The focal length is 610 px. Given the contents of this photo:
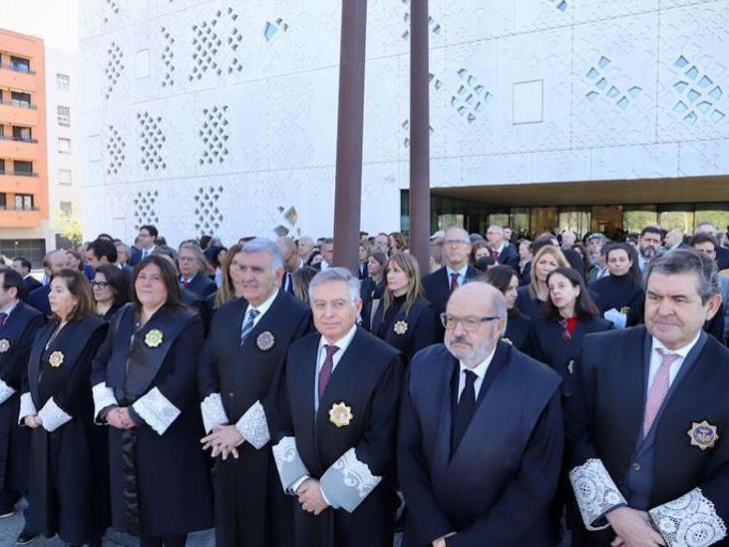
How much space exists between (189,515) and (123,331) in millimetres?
1252

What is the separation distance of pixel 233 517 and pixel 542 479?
6.03 ft

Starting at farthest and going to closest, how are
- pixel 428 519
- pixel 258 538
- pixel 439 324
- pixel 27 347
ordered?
pixel 439 324 > pixel 27 347 > pixel 258 538 > pixel 428 519

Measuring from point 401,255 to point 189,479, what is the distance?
241 centimetres

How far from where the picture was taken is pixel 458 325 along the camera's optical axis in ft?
8.86

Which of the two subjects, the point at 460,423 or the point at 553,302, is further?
the point at 553,302

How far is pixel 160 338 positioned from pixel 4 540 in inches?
80.2

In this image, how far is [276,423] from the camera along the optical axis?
11.0 ft

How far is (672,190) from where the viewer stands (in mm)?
18112

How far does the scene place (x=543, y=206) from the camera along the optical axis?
2407cm

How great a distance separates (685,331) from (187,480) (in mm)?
2934

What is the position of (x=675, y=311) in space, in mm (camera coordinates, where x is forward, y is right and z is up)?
(2587, 1252, -156)

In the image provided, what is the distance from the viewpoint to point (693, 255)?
2664 mm

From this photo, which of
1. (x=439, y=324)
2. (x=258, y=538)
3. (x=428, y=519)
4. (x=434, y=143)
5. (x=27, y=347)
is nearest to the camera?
(x=428, y=519)

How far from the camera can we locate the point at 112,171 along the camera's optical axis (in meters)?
22.8

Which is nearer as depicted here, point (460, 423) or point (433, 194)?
point (460, 423)

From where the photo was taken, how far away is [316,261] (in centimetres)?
984

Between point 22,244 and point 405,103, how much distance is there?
130 feet

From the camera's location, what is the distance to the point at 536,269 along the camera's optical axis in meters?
5.45

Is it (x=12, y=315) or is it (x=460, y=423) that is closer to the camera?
(x=460, y=423)

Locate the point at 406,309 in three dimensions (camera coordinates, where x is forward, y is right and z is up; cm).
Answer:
(496, 33, -29)

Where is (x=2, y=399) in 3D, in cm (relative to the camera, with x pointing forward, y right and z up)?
(424, -261, -91)

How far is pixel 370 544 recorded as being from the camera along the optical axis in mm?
3117
